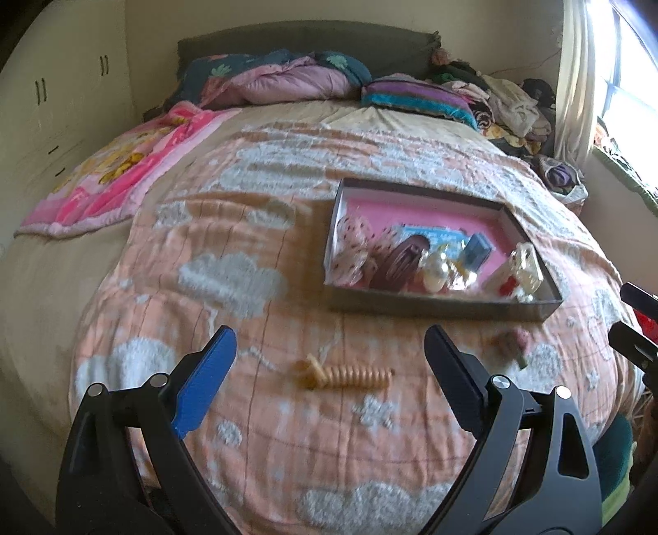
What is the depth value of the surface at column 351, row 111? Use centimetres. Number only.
96.4
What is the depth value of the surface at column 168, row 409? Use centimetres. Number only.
5.8
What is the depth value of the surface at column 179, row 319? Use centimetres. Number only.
23.1
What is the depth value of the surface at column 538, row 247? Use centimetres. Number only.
33.6
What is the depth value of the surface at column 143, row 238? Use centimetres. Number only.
31.9
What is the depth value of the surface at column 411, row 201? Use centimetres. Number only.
39.4
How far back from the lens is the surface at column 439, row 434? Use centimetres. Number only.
16.8
